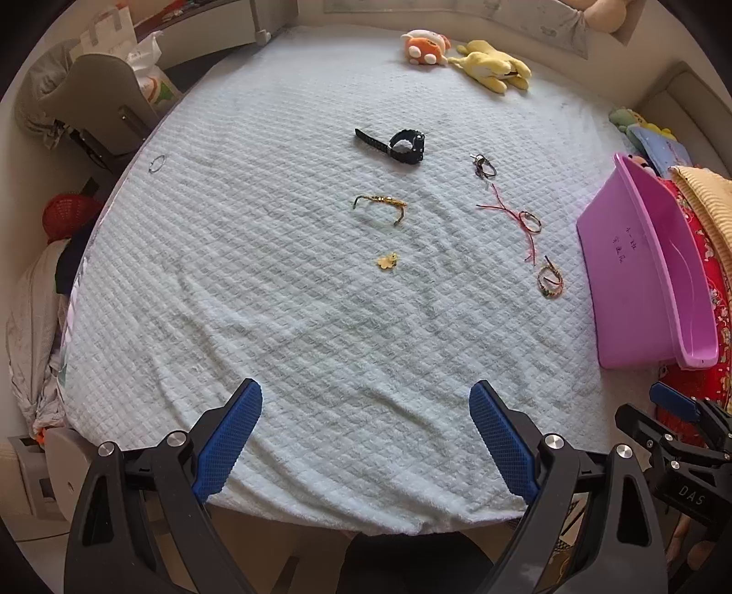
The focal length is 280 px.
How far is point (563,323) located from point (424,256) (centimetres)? 25 cm
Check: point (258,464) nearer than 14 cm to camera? no
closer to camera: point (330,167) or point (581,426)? Point (581,426), by the look of it.
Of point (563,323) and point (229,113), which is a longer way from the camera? Point (229,113) is further.
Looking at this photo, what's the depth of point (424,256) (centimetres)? It's about 38 cm away.
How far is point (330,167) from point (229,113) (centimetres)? roughly 34 cm
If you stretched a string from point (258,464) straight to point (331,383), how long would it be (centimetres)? The distance is about 14 cm.
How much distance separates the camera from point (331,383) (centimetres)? Around 32 cm.
